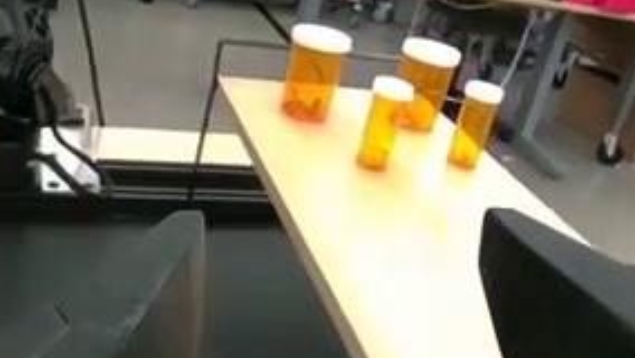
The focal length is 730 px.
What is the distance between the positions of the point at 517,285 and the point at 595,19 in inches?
141.68

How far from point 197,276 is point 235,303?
0.493 m

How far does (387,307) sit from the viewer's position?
369mm

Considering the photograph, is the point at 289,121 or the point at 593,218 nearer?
the point at 289,121

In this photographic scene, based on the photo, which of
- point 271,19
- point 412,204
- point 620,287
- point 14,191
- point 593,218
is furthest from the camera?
point 271,19

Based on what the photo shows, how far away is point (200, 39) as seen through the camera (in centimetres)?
381.9

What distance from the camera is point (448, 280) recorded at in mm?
403

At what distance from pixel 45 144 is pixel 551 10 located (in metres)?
2.588

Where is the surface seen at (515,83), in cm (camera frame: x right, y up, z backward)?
(94.9, 46.4, -352.2)

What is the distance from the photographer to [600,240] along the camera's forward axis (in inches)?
111.62

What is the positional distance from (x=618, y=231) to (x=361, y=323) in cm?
282.9

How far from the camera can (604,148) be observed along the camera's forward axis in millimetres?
3550

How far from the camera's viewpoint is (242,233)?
674 mm

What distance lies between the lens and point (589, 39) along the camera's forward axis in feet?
11.379

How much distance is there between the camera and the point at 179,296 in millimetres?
87

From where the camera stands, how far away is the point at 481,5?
3145 millimetres

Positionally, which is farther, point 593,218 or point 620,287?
point 593,218

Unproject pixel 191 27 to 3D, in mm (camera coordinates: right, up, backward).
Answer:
(-707, 843, -3939)

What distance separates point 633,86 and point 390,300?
10.967ft

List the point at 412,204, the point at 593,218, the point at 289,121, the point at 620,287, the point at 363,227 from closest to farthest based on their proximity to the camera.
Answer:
the point at 620,287 → the point at 363,227 → the point at 412,204 → the point at 289,121 → the point at 593,218

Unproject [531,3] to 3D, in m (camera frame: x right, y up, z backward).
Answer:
(0.822, 0.682, -2.795)

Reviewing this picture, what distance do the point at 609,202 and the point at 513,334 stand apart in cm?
328.6

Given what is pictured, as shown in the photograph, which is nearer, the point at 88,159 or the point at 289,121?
the point at 289,121
